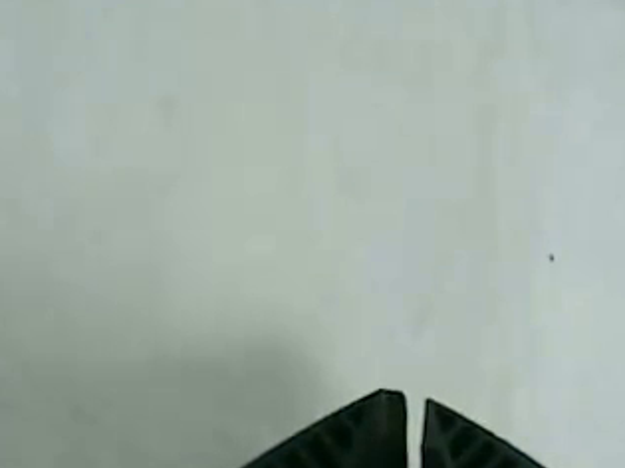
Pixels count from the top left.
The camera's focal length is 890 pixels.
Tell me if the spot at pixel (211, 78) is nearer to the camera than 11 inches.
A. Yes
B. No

A. Yes

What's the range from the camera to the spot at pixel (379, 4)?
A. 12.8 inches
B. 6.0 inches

B. 6.0 inches

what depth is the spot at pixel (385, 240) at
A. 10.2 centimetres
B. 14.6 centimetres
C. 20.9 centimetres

B. 14.6 centimetres

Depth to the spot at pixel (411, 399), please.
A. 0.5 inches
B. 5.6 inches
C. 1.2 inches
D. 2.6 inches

B. 5.6 inches

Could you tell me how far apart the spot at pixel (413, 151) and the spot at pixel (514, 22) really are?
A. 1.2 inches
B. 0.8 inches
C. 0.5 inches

A. 1.2 inches

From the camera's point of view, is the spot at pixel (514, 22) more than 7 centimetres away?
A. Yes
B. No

A. Yes

